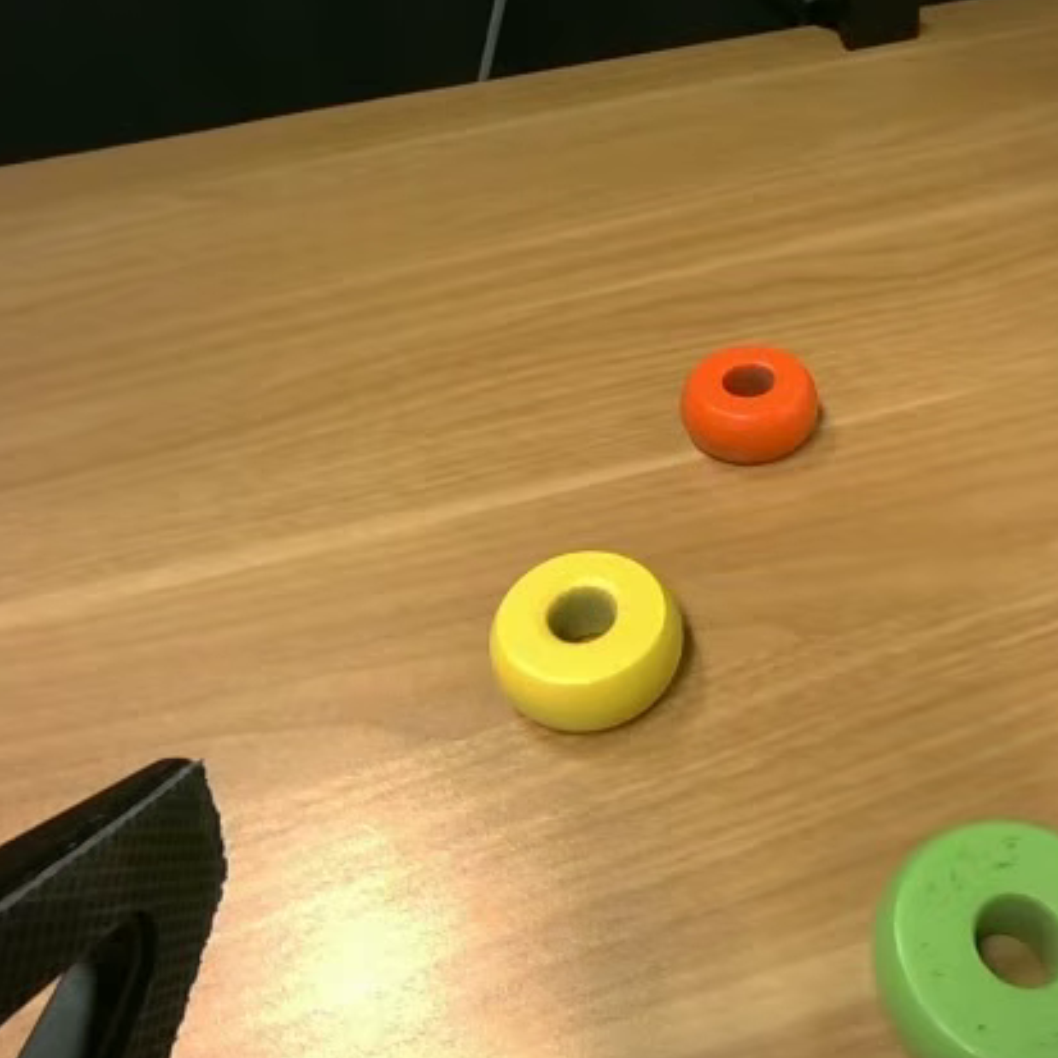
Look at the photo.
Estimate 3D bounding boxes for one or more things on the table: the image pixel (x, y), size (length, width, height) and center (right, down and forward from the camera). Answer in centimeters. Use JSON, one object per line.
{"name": "yellow wooden ring", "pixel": [585, 641], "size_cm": [4.5, 4.3, 2.1], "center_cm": [1.6, 3.2, 25.6]}

